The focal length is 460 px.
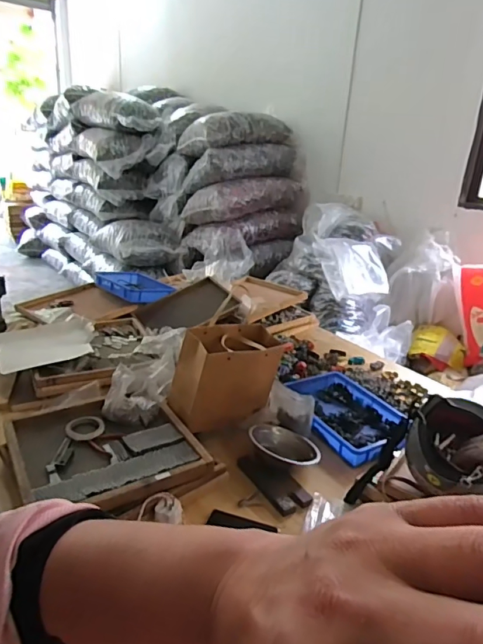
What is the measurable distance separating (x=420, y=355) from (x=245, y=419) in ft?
5.742

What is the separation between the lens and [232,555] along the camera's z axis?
0.180 m

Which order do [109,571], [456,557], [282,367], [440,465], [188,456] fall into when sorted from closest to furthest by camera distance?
[456,557], [109,571], [440,465], [188,456], [282,367]

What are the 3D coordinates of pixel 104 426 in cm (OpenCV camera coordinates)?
(-36.2, 27.6, 121.2)

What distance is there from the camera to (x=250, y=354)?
120.3 centimetres

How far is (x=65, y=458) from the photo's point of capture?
42.49 inches

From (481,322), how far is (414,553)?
9.050 ft

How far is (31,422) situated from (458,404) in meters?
1.053

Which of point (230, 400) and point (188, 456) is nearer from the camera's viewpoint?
point (188, 456)

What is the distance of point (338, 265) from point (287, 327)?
1008 millimetres

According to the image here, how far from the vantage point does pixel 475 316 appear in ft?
8.385

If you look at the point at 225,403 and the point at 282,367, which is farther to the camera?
the point at 282,367

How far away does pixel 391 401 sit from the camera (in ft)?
4.952

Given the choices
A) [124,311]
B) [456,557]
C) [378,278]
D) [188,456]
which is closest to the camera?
[456,557]

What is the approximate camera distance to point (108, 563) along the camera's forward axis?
0.204 m

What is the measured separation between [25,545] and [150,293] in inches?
73.11

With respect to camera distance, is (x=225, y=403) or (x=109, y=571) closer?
(x=109, y=571)

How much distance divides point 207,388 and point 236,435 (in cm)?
22.0

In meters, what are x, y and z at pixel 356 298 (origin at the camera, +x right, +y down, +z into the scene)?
(0.693, -0.140, 2.779)

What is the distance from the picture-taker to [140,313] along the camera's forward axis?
200.1 centimetres

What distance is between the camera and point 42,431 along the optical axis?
3.811 feet

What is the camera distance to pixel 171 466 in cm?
105.1

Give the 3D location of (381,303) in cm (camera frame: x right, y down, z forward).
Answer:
(86.7, -11.5, 285.2)
